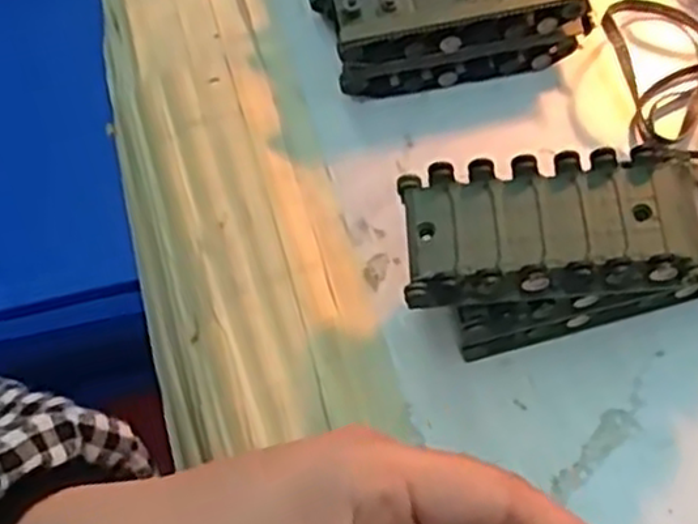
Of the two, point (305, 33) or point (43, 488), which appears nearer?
point (43, 488)

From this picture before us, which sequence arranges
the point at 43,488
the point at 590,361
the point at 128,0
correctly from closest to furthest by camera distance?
1. the point at 43,488
2. the point at 590,361
3. the point at 128,0

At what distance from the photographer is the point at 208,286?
1.009 ft

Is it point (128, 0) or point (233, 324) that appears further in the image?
point (128, 0)

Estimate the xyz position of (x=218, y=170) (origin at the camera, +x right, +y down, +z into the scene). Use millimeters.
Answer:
(-47, -33, 325)

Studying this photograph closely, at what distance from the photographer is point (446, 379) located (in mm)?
292

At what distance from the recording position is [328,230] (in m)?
0.32

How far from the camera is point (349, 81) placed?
334mm

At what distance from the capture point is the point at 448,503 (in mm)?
208

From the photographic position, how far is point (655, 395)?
28.1cm

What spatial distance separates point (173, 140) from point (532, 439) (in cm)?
17.2

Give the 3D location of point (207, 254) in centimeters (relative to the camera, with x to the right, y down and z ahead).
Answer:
(-5.0, -0.2, 31.3)

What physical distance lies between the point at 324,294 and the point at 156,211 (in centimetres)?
7.3

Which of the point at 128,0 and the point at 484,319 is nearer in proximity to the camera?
the point at 484,319

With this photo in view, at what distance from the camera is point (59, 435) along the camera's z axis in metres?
0.23

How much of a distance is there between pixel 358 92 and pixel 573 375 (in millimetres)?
137

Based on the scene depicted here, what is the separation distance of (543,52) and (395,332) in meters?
0.13

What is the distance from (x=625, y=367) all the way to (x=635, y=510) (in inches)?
1.86

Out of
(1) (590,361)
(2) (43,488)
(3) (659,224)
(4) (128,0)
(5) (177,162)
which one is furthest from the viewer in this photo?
(4) (128,0)

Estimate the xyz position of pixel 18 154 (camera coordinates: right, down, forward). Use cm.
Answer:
(-28.7, -9.2, 79.0)

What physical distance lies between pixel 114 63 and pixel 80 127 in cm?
43.8

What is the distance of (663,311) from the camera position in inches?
11.54

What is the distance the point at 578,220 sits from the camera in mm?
263
